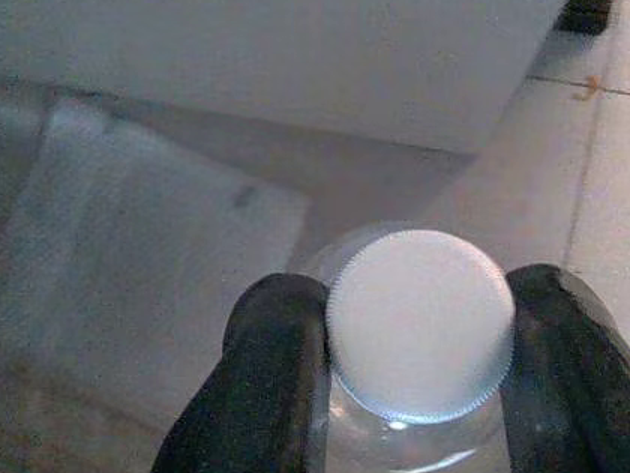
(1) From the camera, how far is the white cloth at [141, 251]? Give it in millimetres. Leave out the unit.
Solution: 661
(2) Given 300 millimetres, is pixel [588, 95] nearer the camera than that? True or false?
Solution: False.
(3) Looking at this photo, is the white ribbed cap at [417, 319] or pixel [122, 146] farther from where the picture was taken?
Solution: pixel [122, 146]
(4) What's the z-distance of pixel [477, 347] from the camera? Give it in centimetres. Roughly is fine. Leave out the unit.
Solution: 9
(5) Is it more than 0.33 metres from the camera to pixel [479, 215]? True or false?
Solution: True.
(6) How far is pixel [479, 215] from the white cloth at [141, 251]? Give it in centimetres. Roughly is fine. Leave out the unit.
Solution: 35
